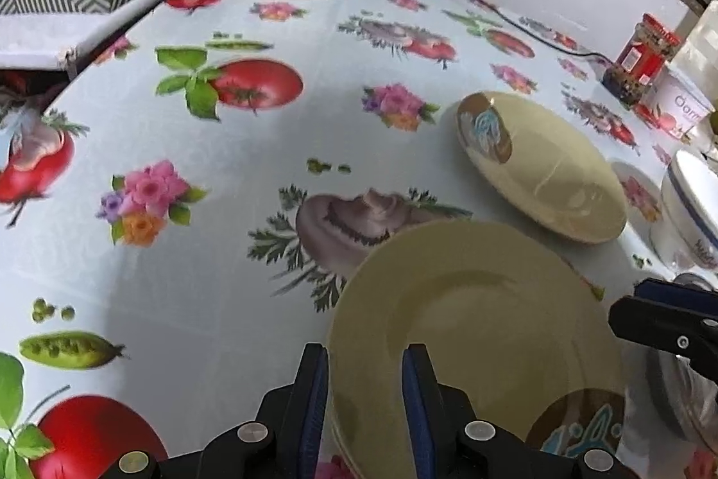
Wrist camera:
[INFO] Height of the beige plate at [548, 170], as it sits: 0.018 m
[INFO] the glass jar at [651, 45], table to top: 0.125 m
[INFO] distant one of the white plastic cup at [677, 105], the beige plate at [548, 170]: the white plastic cup
